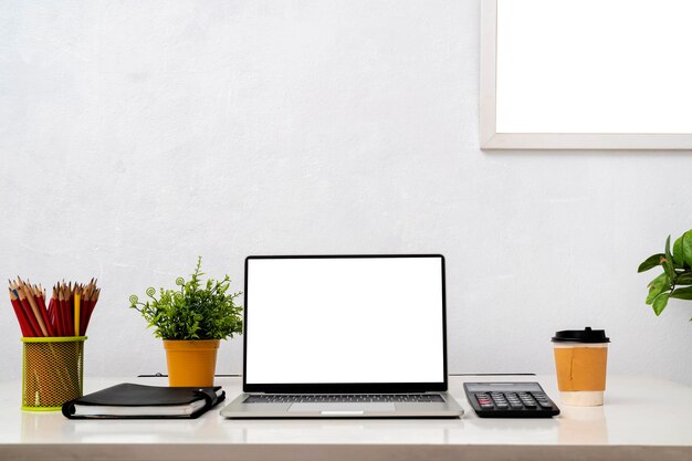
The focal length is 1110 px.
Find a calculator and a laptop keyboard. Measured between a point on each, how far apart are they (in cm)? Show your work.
Calculator: at (510, 400), depth ≈ 146.3 cm
Laptop keyboard: at (341, 398), depth ≈ 156.9 cm
Offset in the image plane ≈ 22.3 cm
Depth offset = 156.9 - 146.3 = 10.6 cm
Total distance = sqrt(offset in the image plane^2 + depth offset^2) = sqrt(22.3^2 + 10.6^2) = 24.7 cm
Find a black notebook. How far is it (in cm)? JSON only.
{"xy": [144, 402], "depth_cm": 146.3}
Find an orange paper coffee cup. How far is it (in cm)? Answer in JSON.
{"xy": [580, 366], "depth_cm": 151.7}
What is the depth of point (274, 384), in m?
1.64
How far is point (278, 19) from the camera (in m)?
2.12
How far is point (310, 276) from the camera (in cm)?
168.9
